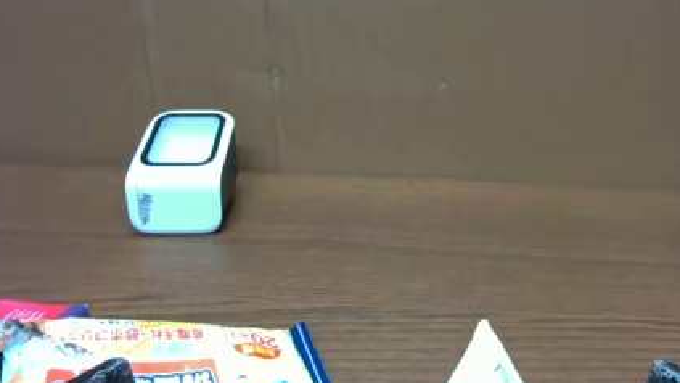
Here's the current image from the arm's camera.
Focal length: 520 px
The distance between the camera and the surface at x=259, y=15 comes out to 58.0 cm.
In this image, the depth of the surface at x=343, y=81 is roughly 59.6 cm.
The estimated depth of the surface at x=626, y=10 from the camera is 51.7 cm.
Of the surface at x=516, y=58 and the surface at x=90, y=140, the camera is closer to the surface at x=516, y=58.
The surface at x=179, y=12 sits 59.3 cm from the camera.
